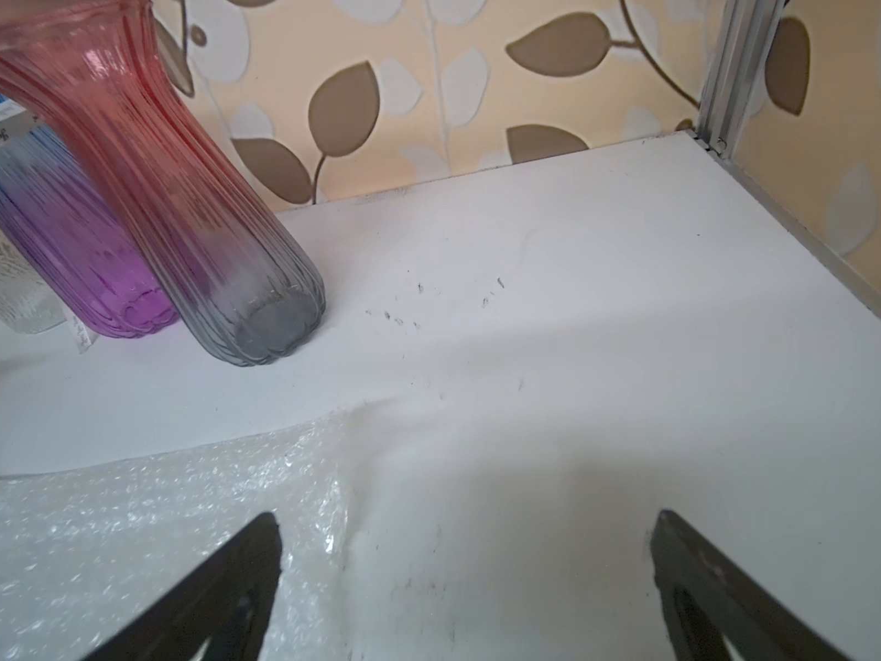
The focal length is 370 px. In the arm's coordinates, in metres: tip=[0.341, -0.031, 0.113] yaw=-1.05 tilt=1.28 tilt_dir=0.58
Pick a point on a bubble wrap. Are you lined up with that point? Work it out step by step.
Bubble wrap: pixel (53, 554)
Spot straight below the gripper: (498, 620)
Error right in the image: about -0.266 m
Error up in the image: about 0.036 m
Image right, in the arm's axes = (cos(yaw), sin(yaw)) = (cos(-1.05), sin(-1.05)) = (0.498, -0.867)
Image up, in the arm's axes = (-sin(yaw), cos(yaw)) = (0.867, 0.498)
Move = error right * image right + error up * image up = -0.266 * (0.498, -0.867) + 0.036 * (0.867, 0.498) = (-0.101, 0.249) m
New position = tip + move = (0.341, -0.031) + (-0.101, 0.249) = (0.240, 0.218) m
Distance to move = sqrt((-0.101)^2 + 0.249^2) = 0.269 m
Lined up (within 0.02 m)? 0.269 >= 0.02, so no
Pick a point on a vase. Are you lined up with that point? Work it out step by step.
Vase: pixel (68, 56)
Spot straight below the gripper: (498, 620)
Error right in the image: about -0.178 m
Error up in the image: about 0.182 m
Image right, in the arm's axes = (cos(yaw), sin(yaw)) = (cos(-1.05), sin(-1.05)) = (0.498, -0.867)
Image up, in the arm's axes = (-sin(yaw), cos(yaw)) = (0.867, 0.498)
Move = error right * image right + error up * image up = -0.178 * (0.498, -0.867) + 0.182 * (0.867, 0.498) = (0.069, 0.245) m
New position = tip + move = (0.341, -0.031) + (0.069, 0.245) = (0.410, 0.214) m
Distance to move = sqrt(0.069^2 + 0.245^2) = 0.255 m
Lined up (within 0.02 m)? 0.255 >= 0.02, so no
